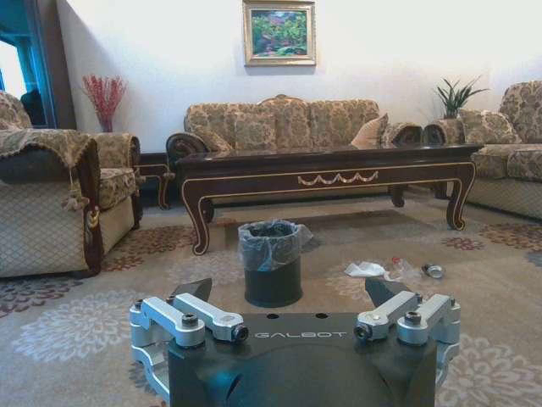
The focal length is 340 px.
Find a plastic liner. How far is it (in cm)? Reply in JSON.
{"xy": [269, 243], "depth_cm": 115.7}
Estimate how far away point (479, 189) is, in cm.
245.1
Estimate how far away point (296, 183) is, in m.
1.805
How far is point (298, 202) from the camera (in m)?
3.090
